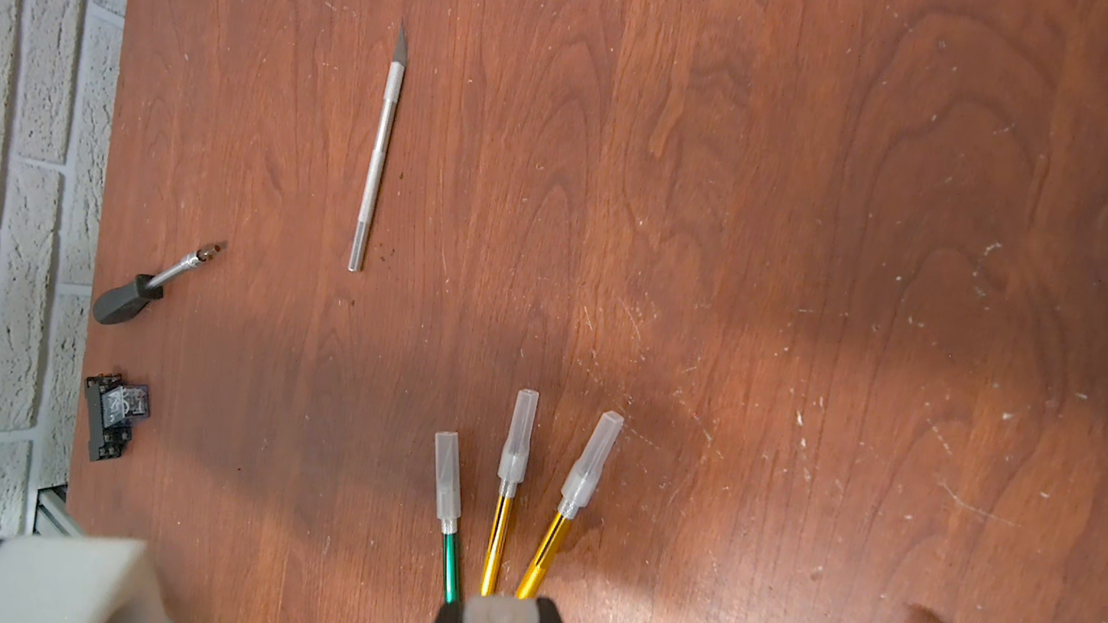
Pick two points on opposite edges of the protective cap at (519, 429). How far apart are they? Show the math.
Physical size ≈ 4.2 cm
Endpoints: (508, 484), (528, 389)
Size in the image = sqrt((528 - 508)^2 + (484 - 389)^2) = 97 px
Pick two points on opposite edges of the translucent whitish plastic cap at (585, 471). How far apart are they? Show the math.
Physical size ≈ 5.0 cm
Endpoints: (564, 517), (614, 412)
Size in the image = sqrt((614 - 564)^2 + (517 - 412)^2) = 116 px
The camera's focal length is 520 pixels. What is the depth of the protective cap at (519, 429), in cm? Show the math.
Depth = focal length * physical size / size in the image = 520 * 4.2 / 97 = 22.5 cm
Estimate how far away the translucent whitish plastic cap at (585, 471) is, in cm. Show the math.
Depth = focal length * physical size / size in the image = 520 * 5.0 / 116 = 22.4 cm
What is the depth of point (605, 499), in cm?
22.6
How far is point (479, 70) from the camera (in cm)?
26.8
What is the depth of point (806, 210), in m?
0.189
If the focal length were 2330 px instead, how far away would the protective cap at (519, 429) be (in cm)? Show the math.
Depth = focal length * physical size / size in the image = 2330 * 4.2 / 97 = 100.9 cm
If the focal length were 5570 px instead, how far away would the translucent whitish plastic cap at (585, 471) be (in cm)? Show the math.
Depth = focal length * physical size / size in the image = 5570 * 5.0 / 116 = 240.1 cm
